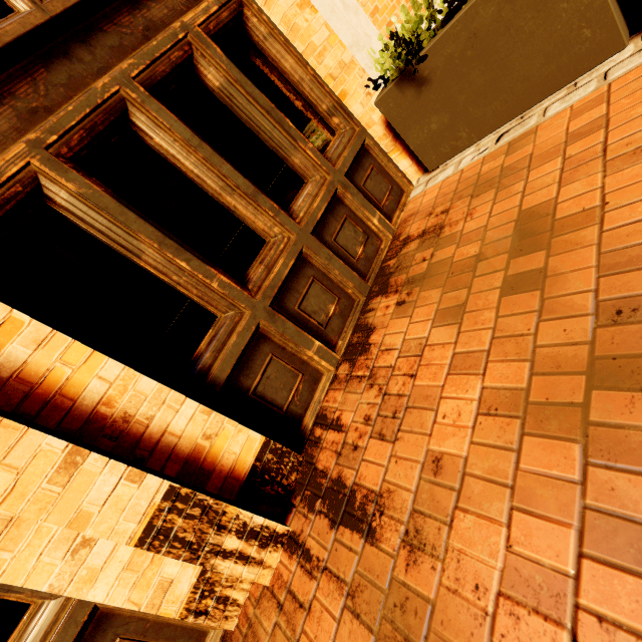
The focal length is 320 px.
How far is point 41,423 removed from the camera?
4.81 feet

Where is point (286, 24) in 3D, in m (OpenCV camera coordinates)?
(-0.29, -2.49, 2.70)

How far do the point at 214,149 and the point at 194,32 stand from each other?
2.79 ft

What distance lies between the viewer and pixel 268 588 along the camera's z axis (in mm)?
1758

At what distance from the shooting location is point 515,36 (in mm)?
2100

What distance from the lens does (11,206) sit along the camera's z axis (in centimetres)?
166

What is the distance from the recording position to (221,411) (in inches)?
80.0

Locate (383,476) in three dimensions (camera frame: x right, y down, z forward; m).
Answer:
(0.31, 0.78, 1.60)

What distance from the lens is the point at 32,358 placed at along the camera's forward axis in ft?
4.86

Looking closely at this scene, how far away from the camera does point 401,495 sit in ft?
4.78

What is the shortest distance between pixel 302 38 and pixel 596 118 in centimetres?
231

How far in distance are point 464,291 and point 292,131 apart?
6.32 feet

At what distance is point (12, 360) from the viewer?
4.74ft

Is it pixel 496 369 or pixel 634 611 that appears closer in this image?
pixel 634 611

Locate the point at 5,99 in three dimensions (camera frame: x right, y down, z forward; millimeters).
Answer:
(-1694, -1188, 1724)

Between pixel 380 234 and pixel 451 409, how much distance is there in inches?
80.9

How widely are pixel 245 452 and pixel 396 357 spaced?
1.10 m

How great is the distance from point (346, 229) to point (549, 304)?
1.84 meters

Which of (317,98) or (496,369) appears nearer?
(496,369)

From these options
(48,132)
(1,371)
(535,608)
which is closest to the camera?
(535,608)

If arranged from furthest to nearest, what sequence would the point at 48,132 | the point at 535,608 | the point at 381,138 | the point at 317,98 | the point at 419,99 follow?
the point at 381,138, the point at 317,98, the point at 419,99, the point at 48,132, the point at 535,608

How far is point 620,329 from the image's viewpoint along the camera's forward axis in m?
1.17

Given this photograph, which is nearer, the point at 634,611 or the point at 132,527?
the point at 634,611
